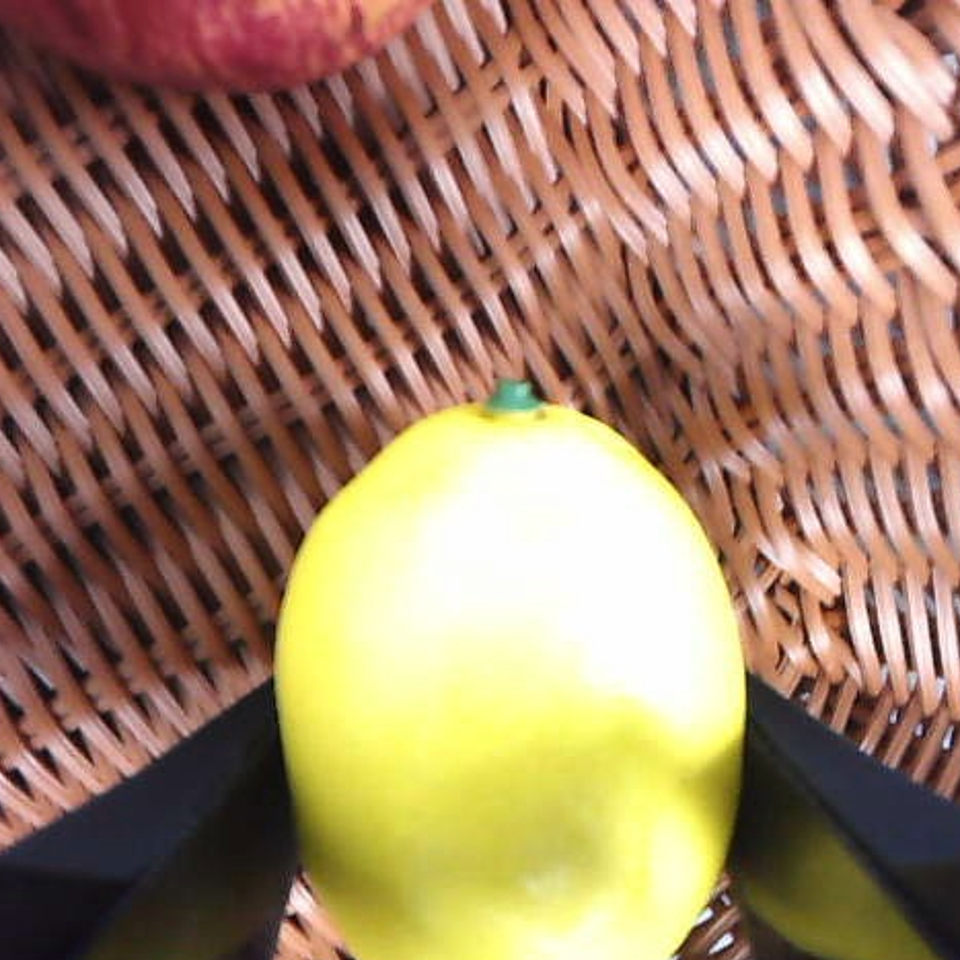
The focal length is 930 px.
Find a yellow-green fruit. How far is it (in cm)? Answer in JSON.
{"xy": [508, 677], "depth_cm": 8.6}
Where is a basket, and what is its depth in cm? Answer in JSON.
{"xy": [825, 245], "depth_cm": 12.3}
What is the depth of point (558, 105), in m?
0.14
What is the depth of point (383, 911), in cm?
9.0
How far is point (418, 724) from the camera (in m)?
0.09
